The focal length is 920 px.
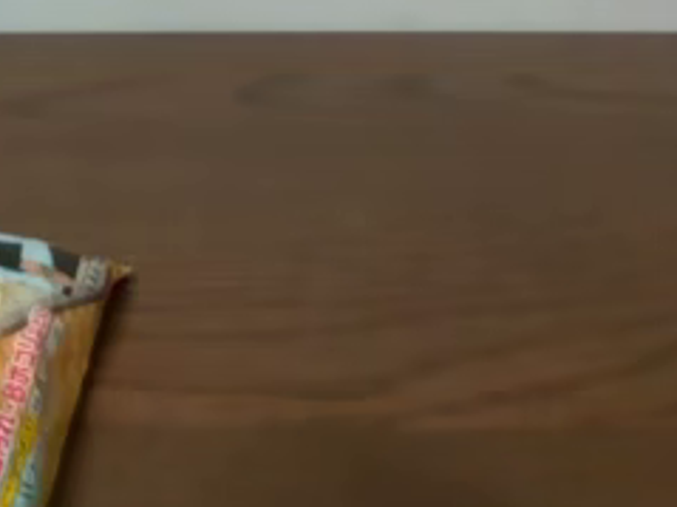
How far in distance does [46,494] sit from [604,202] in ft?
0.931

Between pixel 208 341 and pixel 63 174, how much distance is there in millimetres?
146

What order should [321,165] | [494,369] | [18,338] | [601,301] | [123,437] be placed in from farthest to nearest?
[321,165] > [601,301] > [494,369] > [123,437] > [18,338]

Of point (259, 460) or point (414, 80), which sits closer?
point (259, 460)

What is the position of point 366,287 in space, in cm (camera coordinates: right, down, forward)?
(1.1, 1.3, 38.1)

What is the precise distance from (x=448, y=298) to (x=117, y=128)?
211mm

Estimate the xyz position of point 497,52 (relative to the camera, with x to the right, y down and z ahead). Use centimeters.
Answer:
(9.8, -12.6, 57.5)

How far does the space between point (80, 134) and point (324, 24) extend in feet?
0.650

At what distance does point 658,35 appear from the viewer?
60.2 centimetres

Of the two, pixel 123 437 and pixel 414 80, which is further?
pixel 414 80

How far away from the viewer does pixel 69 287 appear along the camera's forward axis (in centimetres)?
32.7

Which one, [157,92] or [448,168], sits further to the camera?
[157,92]

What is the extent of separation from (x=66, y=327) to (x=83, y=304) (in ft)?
0.060

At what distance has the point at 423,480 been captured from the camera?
0.304 meters

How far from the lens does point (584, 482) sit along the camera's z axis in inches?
12.02

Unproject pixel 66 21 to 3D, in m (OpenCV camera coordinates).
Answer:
(-0.179, -0.153, 0.583)

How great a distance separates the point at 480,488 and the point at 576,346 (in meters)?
0.081

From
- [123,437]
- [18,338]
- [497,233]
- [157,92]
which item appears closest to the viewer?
[18,338]

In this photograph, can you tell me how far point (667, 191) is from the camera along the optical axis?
0.451m

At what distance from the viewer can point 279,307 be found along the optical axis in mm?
369

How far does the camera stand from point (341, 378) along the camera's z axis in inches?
13.35

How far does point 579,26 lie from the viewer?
0.614 metres

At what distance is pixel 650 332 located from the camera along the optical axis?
0.366m
